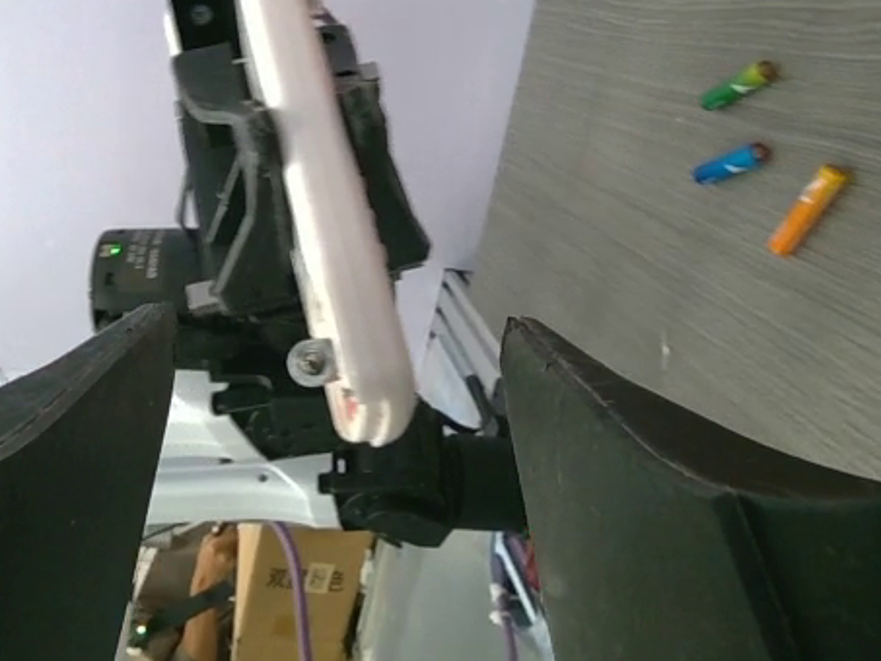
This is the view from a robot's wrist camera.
How far do I need to slide sideways to line up with the blue battery located at (743, 158)? About 18.1 cm right.
What's the along-axis gap between the gripper tips and the blue battery located at (743, 158)? The blue battery located at (743, 158): 16.7 cm.
